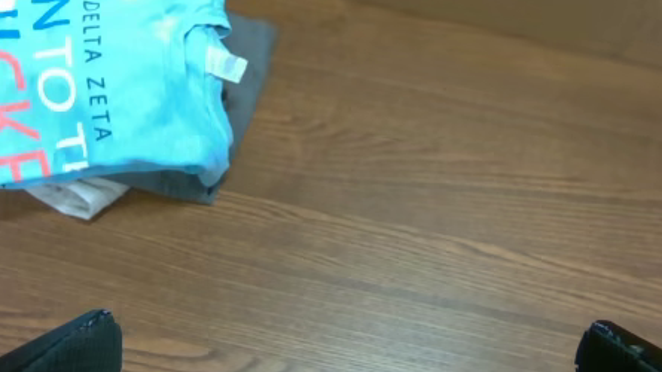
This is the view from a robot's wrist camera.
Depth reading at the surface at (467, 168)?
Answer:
Maybe 583 mm.
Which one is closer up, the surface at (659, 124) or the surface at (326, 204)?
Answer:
That would be the surface at (326, 204).
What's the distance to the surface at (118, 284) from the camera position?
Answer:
About 465 mm from the camera.
